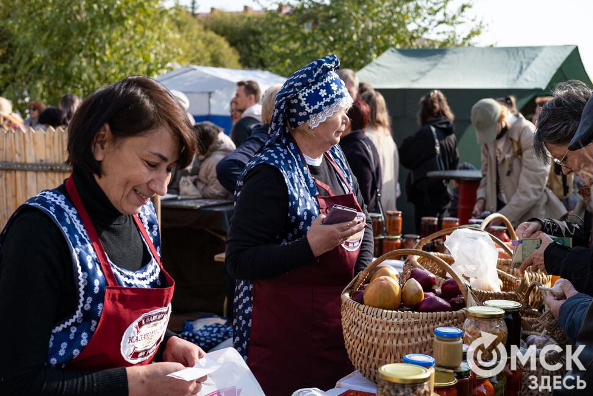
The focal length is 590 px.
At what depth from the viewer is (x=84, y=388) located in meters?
1.38

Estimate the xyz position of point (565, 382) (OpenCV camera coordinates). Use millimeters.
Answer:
(604, 414, 1322)

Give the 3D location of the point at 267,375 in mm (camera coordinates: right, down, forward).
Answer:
(-112, 695, 2298)

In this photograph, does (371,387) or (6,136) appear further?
(6,136)

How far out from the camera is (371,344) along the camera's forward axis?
177 cm

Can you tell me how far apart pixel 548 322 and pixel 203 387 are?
1.16 m

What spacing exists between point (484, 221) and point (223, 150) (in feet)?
11.4

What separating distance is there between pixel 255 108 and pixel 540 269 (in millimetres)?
4082

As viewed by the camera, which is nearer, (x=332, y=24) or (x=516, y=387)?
(x=516, y=387)

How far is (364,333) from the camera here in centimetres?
180

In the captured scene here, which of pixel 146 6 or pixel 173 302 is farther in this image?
pixel 146 6

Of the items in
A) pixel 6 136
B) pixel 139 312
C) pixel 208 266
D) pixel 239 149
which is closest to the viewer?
pixel 139 312

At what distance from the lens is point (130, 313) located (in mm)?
1495

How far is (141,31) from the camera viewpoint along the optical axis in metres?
11.1

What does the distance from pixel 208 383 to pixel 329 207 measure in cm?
98

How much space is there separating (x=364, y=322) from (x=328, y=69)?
1083 mm

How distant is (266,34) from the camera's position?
1519 cm

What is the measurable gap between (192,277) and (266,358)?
4.20m

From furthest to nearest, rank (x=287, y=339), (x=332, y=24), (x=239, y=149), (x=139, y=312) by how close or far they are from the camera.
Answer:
(x=332, y=24) > (x=239, y=149) > (x=287, y=339) > (x=139, y=312)

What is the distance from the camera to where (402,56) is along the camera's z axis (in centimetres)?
934

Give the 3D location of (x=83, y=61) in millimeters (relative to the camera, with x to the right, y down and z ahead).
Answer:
(-3904, -2508, 10744)

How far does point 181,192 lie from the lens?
19.8 feet

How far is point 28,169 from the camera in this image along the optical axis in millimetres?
3878
